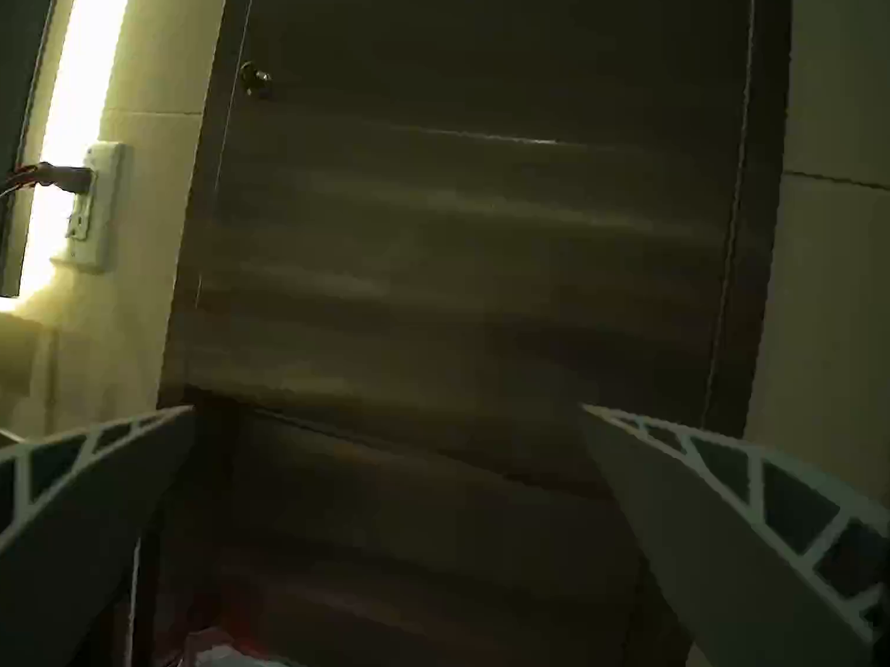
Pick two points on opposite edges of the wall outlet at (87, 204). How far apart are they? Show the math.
Real size ≈ 11.6 cm
Edge pixels: (77, 267), (98, 142)
Size in the image = √((98 − 77)² + (267 − 142)²) = 127 px
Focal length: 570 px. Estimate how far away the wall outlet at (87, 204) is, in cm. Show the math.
Depth = focal length × real size / size in the image = 570 × 11.6 / 127 = 52.1 cm
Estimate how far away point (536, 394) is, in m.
0.383
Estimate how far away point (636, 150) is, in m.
0.371
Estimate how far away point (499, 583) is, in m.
0.406
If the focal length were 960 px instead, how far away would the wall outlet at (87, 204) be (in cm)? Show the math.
Depth = focal length × real size / size in the image = 960 × 11.6 / 127 = 87.7 cm
